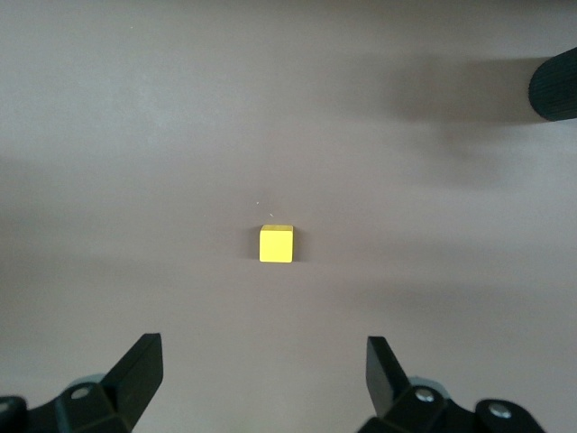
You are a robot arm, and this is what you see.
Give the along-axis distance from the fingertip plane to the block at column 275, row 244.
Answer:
14.5 inches
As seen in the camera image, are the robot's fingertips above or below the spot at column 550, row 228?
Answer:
below
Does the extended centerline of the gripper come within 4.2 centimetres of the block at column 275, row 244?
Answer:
yes
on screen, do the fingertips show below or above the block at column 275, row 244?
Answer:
below
